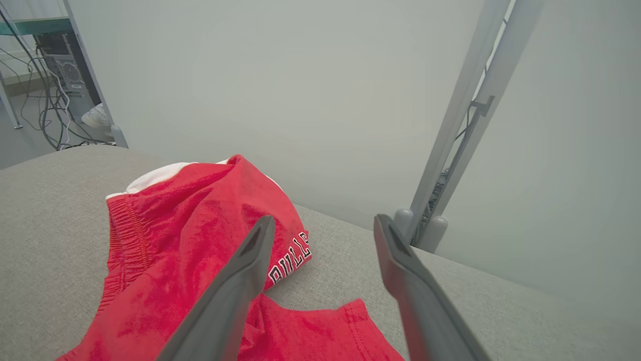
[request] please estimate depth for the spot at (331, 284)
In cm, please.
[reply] 24.1 centimetres.
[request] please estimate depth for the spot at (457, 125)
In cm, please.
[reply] 44.8 centimetres.
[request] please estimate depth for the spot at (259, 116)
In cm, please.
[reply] 61.3 centimetres.
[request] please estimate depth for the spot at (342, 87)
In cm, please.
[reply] 49.7 centimetres.
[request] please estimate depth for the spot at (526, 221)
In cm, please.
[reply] 48.3 centimetres.
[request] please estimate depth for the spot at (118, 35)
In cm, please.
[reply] 65.2 centimetres.
